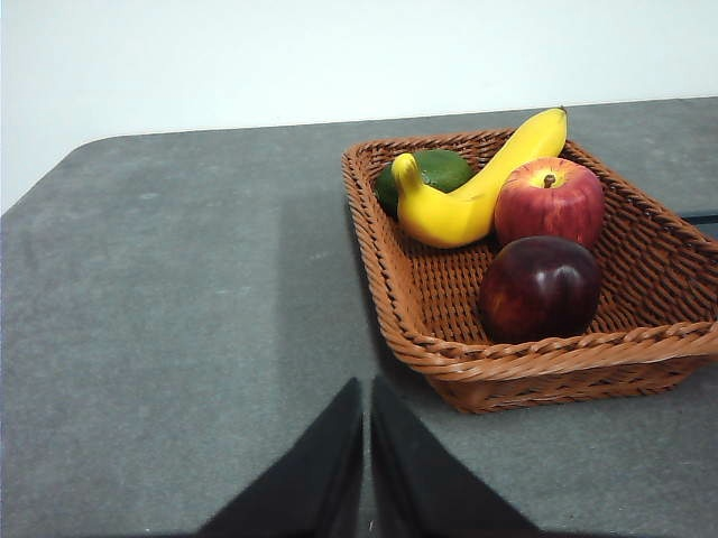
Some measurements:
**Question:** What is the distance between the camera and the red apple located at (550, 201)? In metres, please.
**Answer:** approx. 0.324 m

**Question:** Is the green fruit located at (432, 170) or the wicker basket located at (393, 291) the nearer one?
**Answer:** the wicker basket

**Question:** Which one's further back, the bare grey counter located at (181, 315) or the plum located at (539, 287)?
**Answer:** the bare grey counter

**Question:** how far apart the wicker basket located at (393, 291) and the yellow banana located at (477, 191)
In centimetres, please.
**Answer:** approx. 14.9 cm

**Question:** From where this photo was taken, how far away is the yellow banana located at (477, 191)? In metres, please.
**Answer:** approx. 0.372 m

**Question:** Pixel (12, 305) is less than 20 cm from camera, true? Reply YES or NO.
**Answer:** NO

